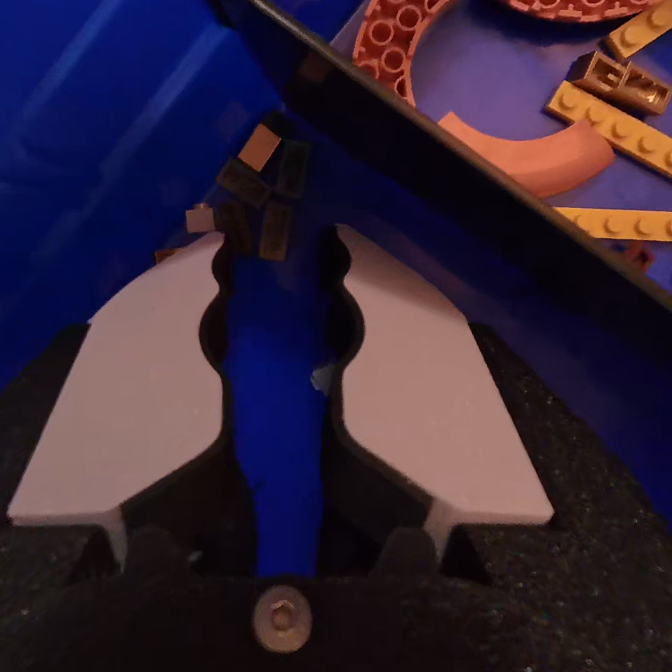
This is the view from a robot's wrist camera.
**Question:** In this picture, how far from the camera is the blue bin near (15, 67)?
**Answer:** About 2.3 inches

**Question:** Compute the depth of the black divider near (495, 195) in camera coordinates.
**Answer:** About 3.1 inches

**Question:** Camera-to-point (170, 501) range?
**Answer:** About 2.7 inches

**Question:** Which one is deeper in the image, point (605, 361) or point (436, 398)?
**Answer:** Point (605, 361)

